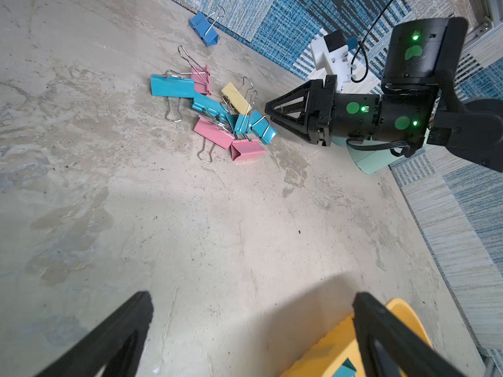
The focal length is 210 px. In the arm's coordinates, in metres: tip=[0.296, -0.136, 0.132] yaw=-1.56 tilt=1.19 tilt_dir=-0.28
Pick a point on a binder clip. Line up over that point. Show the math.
Binder clip: at (198, 23)
Going straight down, the gripper lands at: (173, 322)
Offset right in the image ~ -0.056 m (measured in the arm's xy plane; from this camera angle, the point appears right of the landing spot)
Offset up in the image ~ 0.404 m
Image right, in the arm's axes = (cos(yaw), sin(yaw)) = (cos(-1.56), sin(-1.56)) = (0.011, -1.000)
Image up, in the arm's axes = (-sin(yaw), cos(yaw)) = (1.000, 0.011)
Move = offset right * image right + offset up * image up = -0.056 * (0.011, -1.000) + 0.404 * (1.000, 0.011) = (0.403, 0.060) m
Goal = tip + move = (0.296, -0.136) + (0.403, 0.060) = (0.699, -0.076) m
Distance to move = sqrt(0.403**2 + 0.060**2) = 0.407 m
Already lined up (within 0.02 m)? 0.407 >= 0.02, so no
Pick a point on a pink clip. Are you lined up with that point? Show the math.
Pink clip: at (246, 149)
Going straight down, the gripper lands at: (173, 322)
Offset right in the image ~ 0.052 m
Offset up in the image ~ 0.191 m
Image right, in the arm's axes = (cos(yaw), sin(yaw)) = (cos(-1.56), sin(-1.56)) = (0.011, -1.000)
Image up, in the arm's axes = (-sin(yaw), cos(yaw)) = (1.000, 0.011)
Move = offset right * image right + offset up * image up = 0.052 * (0.011, -1.000) + 0.191 * (1.000, 0.011) = (0.192, -0.050) m
Goal = tip + move = (0.296, -0.136) + (0.192, -0.050) = (0.488, -0.186) m
Distance to move = sqrt(0.192**2 + (-0.050)**2) = 0.198 m
Lined up (within 0.02 m)? 0.198 >= 0.02, so no
